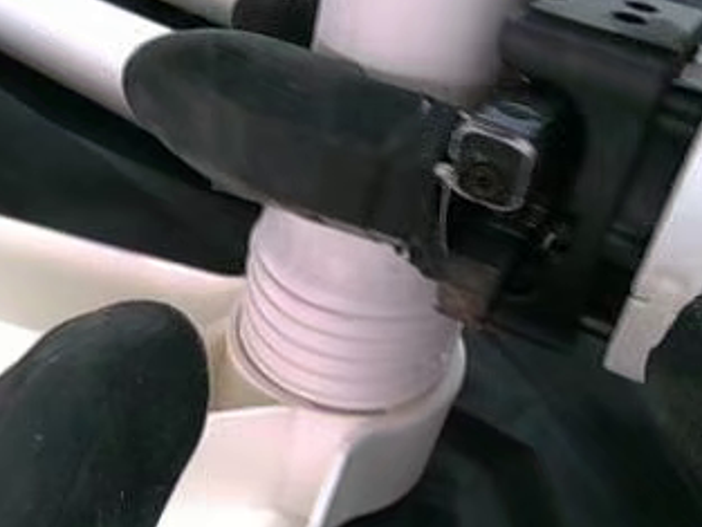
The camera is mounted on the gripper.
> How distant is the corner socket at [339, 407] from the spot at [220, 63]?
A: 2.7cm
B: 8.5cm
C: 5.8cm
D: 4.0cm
B: 8.5cm
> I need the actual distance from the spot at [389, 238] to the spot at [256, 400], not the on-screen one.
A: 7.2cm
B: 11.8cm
A: 7.2cm
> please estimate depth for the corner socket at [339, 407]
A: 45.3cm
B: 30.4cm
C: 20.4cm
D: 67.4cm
C: 20.4cm
